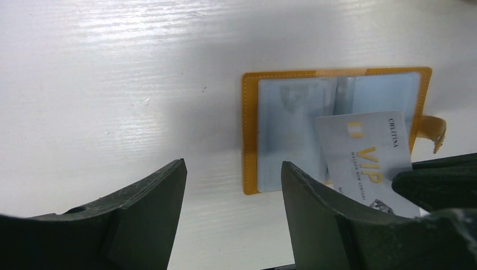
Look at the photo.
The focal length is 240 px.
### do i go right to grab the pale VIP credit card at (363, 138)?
yes

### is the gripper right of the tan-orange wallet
no

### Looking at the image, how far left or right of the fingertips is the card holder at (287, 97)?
Close to 0.040 m right.

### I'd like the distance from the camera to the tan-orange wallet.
Roughly 0.215 m.

